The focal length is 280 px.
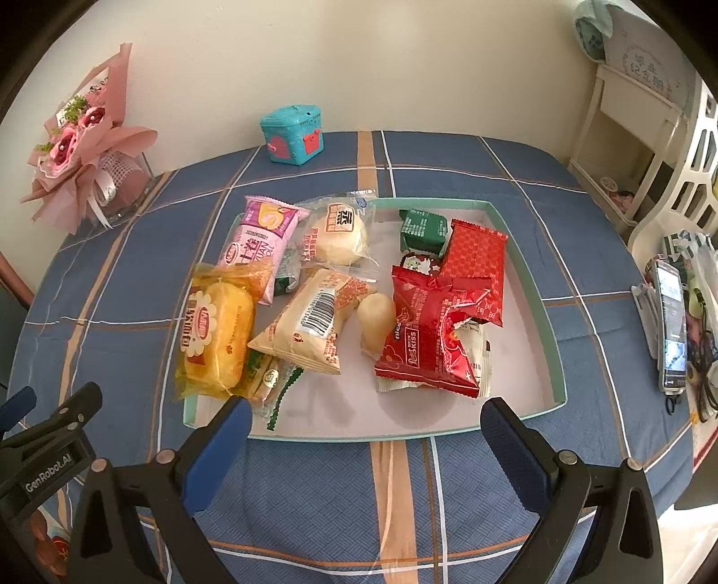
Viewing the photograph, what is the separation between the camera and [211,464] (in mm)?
66

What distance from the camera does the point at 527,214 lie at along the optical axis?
308mm

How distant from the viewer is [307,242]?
0.231 meters

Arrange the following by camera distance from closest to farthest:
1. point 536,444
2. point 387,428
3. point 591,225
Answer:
1. point 536,444
2. point 387,428
3. point 591,225

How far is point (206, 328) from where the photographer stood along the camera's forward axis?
150mm

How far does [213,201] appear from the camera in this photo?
345mm

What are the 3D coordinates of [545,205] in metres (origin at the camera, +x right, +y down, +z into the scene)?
(0.270, -0.162, 0.322)

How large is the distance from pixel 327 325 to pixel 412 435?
0.098m

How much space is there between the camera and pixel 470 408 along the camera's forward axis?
0.193m

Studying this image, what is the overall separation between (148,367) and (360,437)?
22.5 cm

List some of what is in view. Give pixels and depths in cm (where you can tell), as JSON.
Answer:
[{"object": "green pack", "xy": [424, 229], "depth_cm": 23.5}, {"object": "yellow cake pack", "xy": [216, 337], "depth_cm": 15.0}, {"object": "phone", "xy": [671, 324]}, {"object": "barcode", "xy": [310, 324], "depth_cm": 17.6}, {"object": "pink pack", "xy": [260, 243], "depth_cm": 20.5}, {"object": "shallow teal-rimmed tray", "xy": [550, 333], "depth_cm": 19.2}]

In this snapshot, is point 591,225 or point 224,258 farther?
point 591,225

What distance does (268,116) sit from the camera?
33.2 centimetres

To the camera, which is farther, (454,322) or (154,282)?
(154,282)

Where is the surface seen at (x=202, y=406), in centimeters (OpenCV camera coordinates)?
(-13.3, 7.5, 19.1)

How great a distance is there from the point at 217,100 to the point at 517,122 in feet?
1.975

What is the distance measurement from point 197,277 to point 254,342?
0.066 m

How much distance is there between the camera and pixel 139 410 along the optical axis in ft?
0.633
